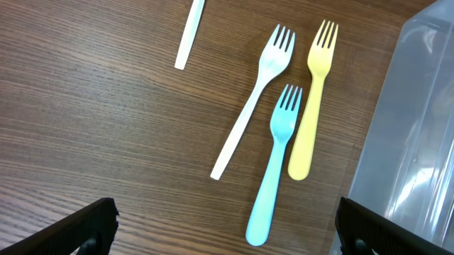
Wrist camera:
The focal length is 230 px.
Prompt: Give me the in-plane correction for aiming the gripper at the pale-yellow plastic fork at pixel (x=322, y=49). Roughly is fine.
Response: That's 97 millimetres to the right and 42 millimetres up.

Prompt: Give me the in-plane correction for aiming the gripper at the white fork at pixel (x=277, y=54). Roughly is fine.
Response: That's 48 millimetres to the right and 39 millimetres up.

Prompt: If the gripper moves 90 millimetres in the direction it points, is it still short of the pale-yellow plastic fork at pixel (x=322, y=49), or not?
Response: Yep.

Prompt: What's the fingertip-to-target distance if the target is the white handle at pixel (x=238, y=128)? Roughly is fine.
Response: About 135 millimetres.

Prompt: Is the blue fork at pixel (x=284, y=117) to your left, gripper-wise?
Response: Nope.

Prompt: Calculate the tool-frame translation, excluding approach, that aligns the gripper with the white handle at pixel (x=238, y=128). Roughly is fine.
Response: The in-plane displacement from the gripper axis to the white handle at pixel (x=238, y=128) amounts to 12 millimetres to the right and 28 millimetres down.

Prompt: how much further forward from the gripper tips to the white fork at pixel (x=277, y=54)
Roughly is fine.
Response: Something like 158 millimetres.

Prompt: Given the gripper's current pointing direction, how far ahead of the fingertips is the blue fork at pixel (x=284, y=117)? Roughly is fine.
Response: 139 millimetres forward.

